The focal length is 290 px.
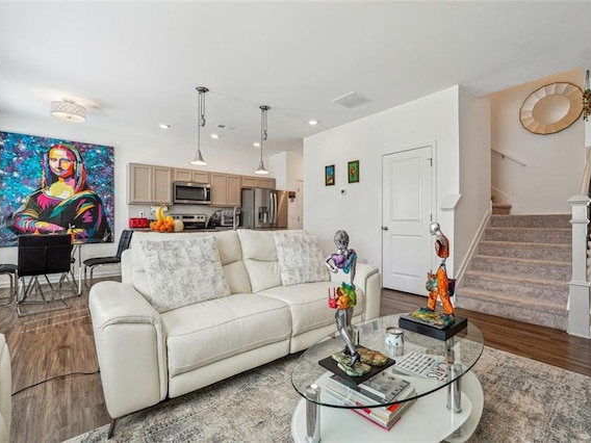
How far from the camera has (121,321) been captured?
1.39 metres

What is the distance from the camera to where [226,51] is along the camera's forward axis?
278 cm

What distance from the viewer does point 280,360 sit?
2118mm

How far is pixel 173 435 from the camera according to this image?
1.40 meters

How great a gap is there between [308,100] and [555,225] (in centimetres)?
372

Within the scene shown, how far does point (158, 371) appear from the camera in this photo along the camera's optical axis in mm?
1488

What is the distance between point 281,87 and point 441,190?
2.39 meters

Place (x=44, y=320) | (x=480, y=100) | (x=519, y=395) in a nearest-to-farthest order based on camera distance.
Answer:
1. (x=519, y=395)
2. (x=44, y=320)
3. (x=480, y=100)

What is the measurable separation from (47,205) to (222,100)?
3.36 m

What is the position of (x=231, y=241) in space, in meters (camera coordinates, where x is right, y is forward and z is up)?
(-0.56, 2.56, -0.18)

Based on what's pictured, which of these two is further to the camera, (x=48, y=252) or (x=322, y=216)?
(x=322, y=216)

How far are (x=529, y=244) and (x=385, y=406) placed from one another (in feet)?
11.8

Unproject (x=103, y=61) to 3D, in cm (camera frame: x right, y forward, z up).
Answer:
(-191, 294, 160)

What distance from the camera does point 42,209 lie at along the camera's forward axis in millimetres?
4678

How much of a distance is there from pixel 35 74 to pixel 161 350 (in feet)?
11.7

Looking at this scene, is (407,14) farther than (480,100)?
No

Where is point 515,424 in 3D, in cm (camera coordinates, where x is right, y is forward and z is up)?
(109, 143, -101)

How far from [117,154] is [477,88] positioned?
229 inches

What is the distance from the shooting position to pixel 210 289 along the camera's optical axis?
6.97 feet

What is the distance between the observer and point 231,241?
2556mm

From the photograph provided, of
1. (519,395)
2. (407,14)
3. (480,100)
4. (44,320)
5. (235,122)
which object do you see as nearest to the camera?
(519,395)

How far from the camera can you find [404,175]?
4.08m
